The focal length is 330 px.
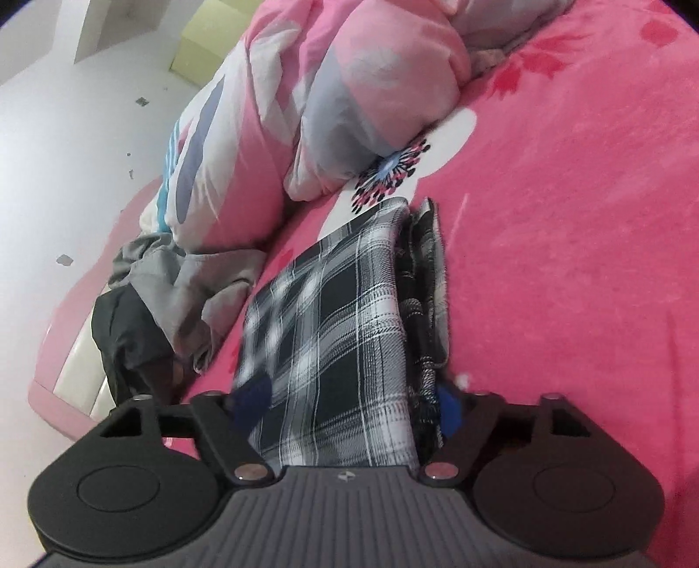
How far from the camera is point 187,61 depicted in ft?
5.034

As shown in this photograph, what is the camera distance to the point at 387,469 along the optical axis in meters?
0.061

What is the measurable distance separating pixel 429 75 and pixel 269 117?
9.34 inches

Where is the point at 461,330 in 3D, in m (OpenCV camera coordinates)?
(0.053, 0.012, 0.149)

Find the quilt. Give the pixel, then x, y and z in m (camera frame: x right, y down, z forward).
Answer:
(350, 109), at (-0.001, -0.201, 0.294)

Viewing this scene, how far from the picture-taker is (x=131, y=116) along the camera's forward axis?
4.694ft

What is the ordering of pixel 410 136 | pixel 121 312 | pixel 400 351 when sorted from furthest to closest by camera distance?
pixel 121 312, pixel 410 136, pixel 400 351

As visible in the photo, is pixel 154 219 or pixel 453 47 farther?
pixel 154 219

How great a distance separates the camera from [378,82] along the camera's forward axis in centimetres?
26.0

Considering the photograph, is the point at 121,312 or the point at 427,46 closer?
the point at 427,46

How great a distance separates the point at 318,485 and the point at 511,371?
0.303ft

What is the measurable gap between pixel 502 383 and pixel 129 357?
2.092ft

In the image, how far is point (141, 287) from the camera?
0.534 m

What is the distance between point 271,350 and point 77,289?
4.855 ft

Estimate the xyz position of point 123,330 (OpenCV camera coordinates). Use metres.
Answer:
(-0.439, 0.051, 0.521)

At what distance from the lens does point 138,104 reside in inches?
57.77

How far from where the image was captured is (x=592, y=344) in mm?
92

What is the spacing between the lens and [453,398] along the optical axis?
9.4 cm
